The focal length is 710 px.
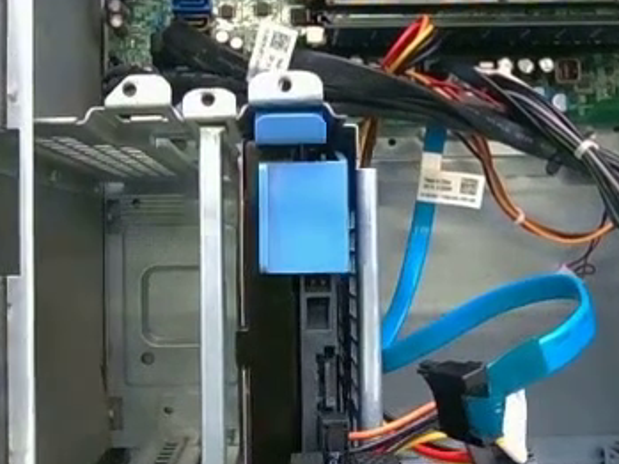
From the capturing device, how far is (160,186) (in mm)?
315

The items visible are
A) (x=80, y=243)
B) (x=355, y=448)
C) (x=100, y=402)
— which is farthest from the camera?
(x=100, y=402)

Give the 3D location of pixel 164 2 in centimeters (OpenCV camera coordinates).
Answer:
(-6.3, -10.0, 30.3)

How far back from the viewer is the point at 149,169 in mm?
274

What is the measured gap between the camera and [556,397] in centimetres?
32.5

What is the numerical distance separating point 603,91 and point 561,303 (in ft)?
0.319

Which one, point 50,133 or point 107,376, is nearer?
point 50,133

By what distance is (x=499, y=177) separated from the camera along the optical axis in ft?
0.947

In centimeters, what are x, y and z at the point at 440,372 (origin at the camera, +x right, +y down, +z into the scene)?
(3.4, 3.6, 18.3)

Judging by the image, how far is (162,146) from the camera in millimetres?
212

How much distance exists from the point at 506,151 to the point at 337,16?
97 millimetres

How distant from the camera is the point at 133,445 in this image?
12.34 inches

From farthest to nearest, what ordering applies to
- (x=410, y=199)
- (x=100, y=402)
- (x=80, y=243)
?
(x=410, y=199)
(x=100, y=402)
(x=80, y=243)

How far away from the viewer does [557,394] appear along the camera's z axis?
325mm

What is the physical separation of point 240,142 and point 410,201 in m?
0.160

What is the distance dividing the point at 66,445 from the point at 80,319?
50 millimetres

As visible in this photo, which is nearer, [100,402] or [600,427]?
[100,402]

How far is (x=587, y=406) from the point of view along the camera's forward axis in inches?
12.79

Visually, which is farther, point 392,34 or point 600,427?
point 600,427

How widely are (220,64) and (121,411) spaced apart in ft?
0.537

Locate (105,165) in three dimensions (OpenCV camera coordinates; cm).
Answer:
(-7.6, -2.5, 26.2)

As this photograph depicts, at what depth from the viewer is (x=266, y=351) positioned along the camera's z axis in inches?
6.62

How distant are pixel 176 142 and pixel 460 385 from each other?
4.06 inches
